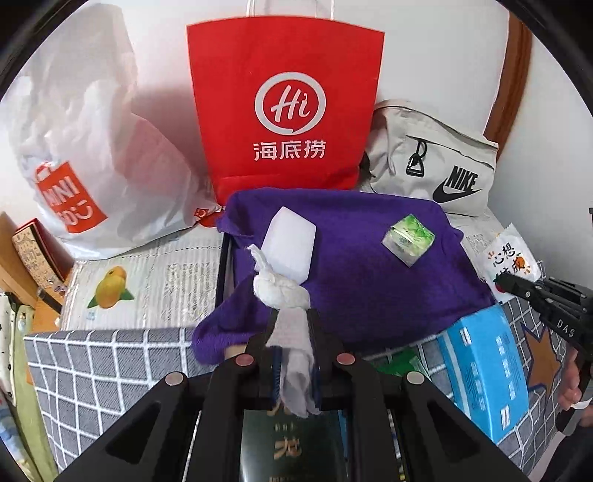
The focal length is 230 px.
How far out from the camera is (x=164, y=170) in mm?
228

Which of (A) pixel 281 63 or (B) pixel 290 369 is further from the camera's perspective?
(A) pixel 281 63

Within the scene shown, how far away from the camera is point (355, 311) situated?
0.240 metres

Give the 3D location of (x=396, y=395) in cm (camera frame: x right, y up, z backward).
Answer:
(3.6, -4.8, -6.4)

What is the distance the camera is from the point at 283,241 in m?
0.237

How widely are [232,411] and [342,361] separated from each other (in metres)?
0.043

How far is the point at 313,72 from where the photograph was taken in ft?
0.637

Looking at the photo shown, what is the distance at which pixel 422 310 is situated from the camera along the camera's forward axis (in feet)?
0.789

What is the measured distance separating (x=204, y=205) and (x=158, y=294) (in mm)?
151

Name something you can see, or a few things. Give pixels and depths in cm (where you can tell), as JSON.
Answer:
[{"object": "white plastic bag", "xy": [82, 148]}, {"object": "purple towel", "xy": [363, 267], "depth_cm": 27.5}, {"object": "white sponge block", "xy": [291, 243], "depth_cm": 24.1}, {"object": "crumpled white cloth", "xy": [278, 289], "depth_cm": 12.5}, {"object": "red paper bag", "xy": [285, 104], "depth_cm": 22.4}, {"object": "blue box", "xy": [482, 371]}]

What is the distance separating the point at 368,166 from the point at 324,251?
7.38 inches

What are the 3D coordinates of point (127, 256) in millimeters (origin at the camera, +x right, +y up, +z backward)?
(-240, 2, -267)

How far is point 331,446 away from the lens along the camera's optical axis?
115mm

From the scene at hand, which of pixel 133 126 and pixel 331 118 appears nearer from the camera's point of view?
pixel 133 126

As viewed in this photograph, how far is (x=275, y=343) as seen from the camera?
87 millimetres

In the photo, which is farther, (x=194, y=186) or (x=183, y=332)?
(x=194, y=186)

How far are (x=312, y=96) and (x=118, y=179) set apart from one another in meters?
0.232

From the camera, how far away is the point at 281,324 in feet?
0.327
